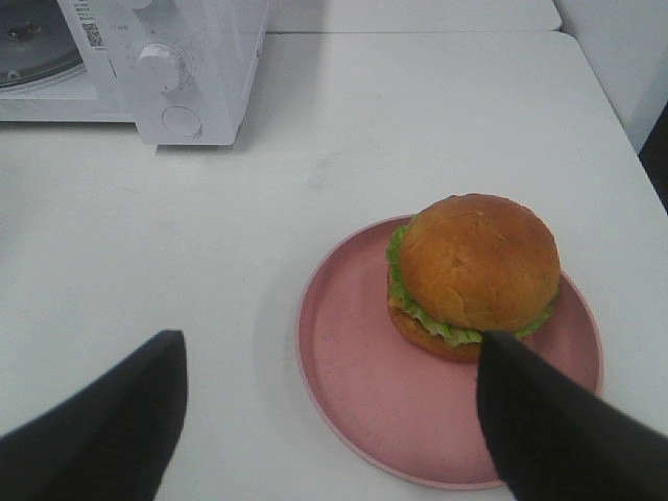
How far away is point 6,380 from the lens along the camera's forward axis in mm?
382

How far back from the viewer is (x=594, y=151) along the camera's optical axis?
0.532 metres

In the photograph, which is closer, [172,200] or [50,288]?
[50,288]

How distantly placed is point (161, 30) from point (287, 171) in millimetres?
168

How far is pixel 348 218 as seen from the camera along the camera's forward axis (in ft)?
1.569

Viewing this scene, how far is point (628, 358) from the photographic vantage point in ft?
1.250

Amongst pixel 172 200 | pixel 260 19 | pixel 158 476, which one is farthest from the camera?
pixel 260 19

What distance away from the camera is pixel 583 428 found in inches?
3.14

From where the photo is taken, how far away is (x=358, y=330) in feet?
1.297

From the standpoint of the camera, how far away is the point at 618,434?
0.078 metres

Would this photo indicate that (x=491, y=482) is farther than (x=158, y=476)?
Yes

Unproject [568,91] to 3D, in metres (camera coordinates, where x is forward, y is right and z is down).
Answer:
(0.602, 0.268, -0.158)

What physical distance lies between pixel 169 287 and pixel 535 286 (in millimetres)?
284

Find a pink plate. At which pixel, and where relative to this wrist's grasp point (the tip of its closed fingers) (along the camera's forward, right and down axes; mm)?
(355, 365), offset (255, 15, 67)

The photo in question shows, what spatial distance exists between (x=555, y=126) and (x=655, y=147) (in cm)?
11.8

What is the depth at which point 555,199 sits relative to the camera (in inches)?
19.25

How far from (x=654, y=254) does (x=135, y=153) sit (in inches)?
19.63

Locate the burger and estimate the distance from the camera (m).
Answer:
(475, 266), 0.306 m

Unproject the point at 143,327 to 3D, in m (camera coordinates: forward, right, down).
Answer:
(0.408, -0.149, 0.076)
